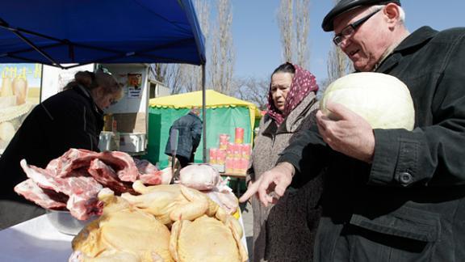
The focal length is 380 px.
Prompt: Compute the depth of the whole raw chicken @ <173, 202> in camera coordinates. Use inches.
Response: That's 45 inches.

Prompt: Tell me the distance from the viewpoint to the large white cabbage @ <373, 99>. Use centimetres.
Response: Maybe 115 centimetres.

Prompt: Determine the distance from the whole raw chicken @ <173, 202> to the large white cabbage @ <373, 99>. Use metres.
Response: Just about 0.69 metres.

